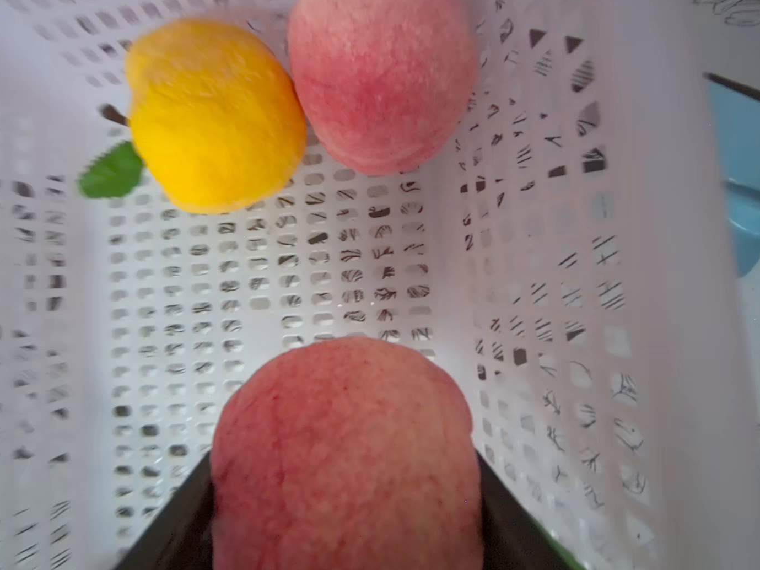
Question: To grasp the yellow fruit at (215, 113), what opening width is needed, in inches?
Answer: 2.4in.

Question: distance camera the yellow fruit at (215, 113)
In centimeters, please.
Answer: 12.9cm.

